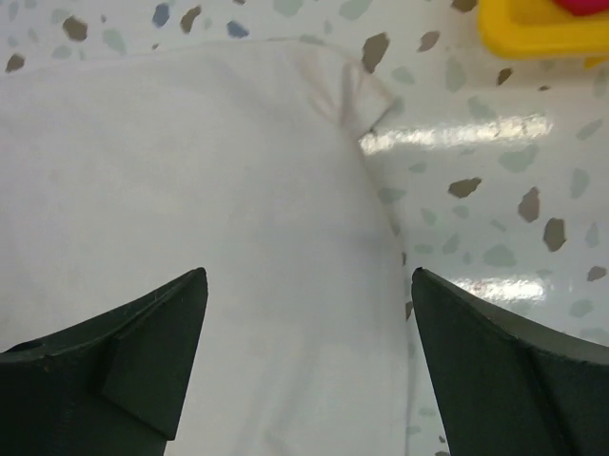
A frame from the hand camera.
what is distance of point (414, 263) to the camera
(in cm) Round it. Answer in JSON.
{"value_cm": 25}
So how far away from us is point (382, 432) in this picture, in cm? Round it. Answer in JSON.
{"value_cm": 27}
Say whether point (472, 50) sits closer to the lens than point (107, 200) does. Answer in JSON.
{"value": true}
